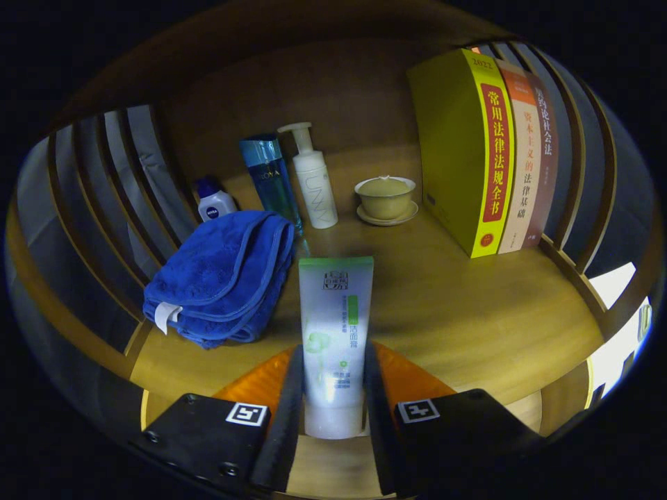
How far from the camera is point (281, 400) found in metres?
0.074

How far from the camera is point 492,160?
167mm

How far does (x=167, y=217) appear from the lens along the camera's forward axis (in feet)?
1.059

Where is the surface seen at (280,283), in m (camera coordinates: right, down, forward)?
(-0.061, 0.044, 0.253)

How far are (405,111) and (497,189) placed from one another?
0.216m

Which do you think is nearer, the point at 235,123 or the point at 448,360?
the point at 448,360

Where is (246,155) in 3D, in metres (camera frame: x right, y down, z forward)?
(-0.122, -0.155, 0.280)

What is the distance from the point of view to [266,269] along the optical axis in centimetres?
22.3

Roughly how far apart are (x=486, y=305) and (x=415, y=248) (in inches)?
5.26

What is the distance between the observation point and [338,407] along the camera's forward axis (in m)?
0.105

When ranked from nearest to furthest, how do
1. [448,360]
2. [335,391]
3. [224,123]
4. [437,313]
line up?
[335,391]
[448,360]
[437,313]
[224,123]

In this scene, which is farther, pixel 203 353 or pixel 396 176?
pixel 396 176

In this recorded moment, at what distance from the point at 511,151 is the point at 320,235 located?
31.0 centimetres

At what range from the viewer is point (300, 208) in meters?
0.396

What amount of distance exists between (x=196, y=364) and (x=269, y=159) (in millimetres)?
316

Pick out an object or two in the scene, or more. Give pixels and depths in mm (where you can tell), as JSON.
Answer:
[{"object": "wooden countertop", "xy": [474, 312], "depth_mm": 189}, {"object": "folded blue towel", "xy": [224, 278], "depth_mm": 210}, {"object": "white pump bottle", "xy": [313, 180], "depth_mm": 332}, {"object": "green band", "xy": [335, 262]}]

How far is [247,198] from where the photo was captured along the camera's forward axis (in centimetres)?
39.6

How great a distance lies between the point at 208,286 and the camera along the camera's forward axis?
0.670 feet
